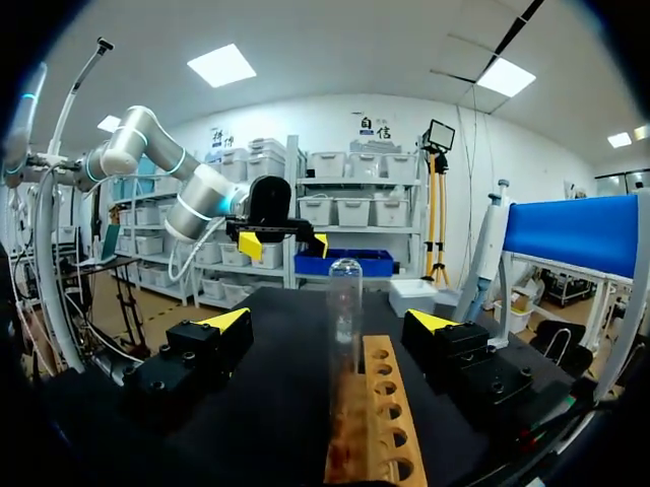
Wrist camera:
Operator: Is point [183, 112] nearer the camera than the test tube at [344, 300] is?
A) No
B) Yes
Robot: A) No
